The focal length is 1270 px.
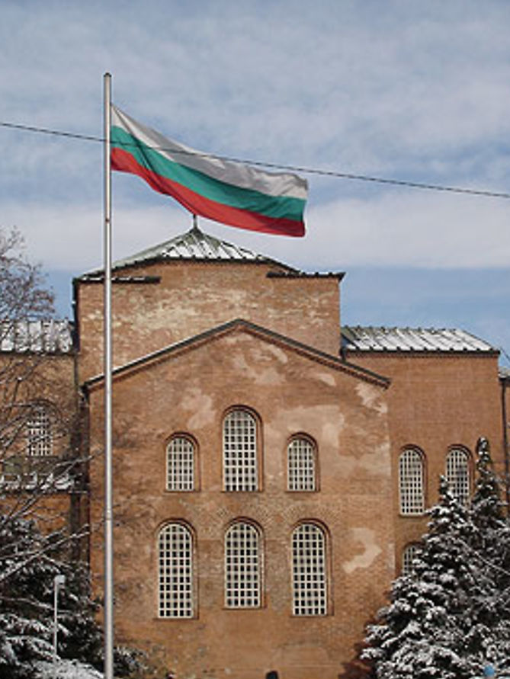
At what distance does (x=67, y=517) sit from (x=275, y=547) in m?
6.73

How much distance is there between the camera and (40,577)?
3591cm

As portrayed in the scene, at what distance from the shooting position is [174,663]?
127 ft

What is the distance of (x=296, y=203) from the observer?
2187 centimetres

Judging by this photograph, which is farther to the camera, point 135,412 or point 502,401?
point 502,401

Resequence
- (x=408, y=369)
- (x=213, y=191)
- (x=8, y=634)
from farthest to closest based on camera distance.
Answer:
(x=408, y=369) → (x=8, y=634) → (x=213, y=191)

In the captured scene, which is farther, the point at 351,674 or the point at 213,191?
the point at 351,674

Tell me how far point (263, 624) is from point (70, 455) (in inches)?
318

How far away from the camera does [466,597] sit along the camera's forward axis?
38287 millimetres

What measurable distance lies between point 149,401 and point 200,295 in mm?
6181

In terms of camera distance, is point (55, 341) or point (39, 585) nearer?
point (39, 585)

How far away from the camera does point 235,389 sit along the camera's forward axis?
4168 cm

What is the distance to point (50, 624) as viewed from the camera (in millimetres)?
34812

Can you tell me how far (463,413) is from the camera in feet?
156

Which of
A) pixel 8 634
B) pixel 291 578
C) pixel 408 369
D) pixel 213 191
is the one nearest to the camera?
pixel 213 191

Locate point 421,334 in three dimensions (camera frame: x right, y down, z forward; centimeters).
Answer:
(659, -18, 4998)

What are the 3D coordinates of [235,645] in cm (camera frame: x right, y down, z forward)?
(-59, 951, 3921)

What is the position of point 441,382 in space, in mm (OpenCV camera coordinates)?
(7043, 1645, 47855)

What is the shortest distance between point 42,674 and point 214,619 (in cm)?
697

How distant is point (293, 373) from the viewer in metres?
42.3

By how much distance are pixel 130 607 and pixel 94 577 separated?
1.52 meters

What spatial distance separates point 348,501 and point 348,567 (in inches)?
84.8

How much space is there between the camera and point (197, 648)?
3886 centimetres
